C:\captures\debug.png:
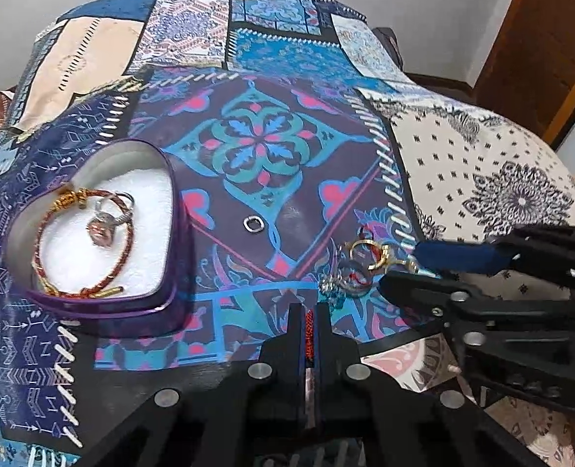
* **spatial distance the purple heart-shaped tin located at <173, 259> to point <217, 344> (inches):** 1.6
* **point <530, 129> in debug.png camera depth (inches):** 50.0
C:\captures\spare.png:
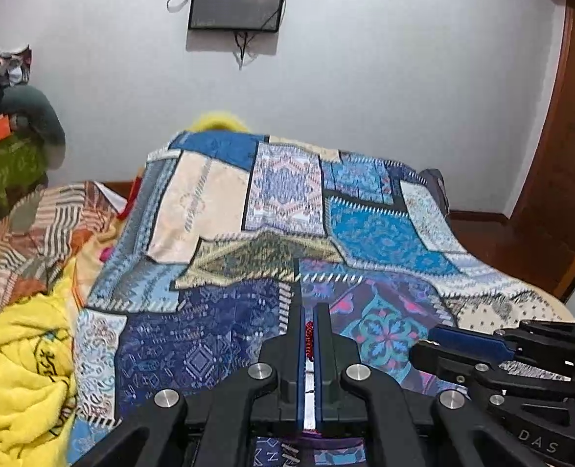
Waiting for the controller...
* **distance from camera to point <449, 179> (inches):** 66.1
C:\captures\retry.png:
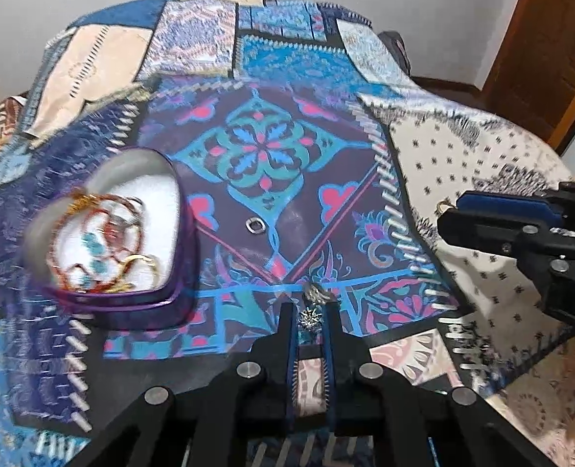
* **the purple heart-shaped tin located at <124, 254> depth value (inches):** 5.0
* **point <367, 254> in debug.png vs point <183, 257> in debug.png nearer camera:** point <183, 257> in debug.png
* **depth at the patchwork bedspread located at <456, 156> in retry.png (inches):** 9.4
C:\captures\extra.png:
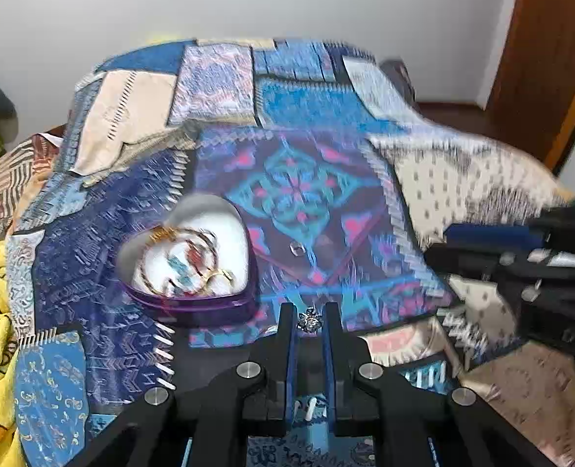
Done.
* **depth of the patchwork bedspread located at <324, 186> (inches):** 10.5
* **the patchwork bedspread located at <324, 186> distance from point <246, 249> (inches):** 4.3
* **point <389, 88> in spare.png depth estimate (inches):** 52.5
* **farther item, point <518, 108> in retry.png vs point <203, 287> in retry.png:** point <518, 108> in retry.png
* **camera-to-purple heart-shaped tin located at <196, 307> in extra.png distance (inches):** 6.7
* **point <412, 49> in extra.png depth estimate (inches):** 54.5
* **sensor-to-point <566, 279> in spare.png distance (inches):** 34.3
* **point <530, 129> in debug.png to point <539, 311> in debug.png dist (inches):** 75.0
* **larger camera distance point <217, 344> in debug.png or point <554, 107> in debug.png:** point <554, 107> in debug.png
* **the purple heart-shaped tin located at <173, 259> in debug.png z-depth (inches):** 4.3
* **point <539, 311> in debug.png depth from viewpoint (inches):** 3.2
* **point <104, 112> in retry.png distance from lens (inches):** 8.2
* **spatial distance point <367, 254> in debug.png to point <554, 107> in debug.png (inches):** 72.5
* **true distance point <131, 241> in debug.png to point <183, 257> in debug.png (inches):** 1.0
